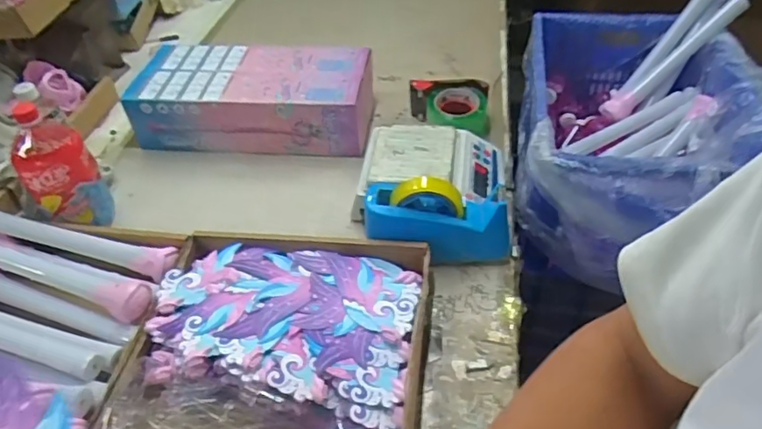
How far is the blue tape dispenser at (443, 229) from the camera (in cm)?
76.7
